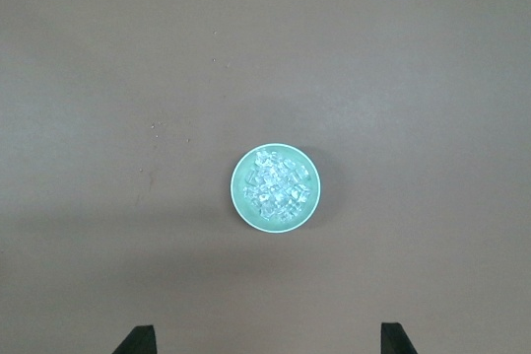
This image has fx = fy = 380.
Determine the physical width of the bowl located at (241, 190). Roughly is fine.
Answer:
Approx. 14 cm.
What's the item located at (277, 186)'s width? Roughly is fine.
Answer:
Approx. 10 cm.
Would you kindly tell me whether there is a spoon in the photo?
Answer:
No, there isn't.
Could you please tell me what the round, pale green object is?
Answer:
A small bowl.
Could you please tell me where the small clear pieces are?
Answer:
The small clear pieces are inside the bowl.
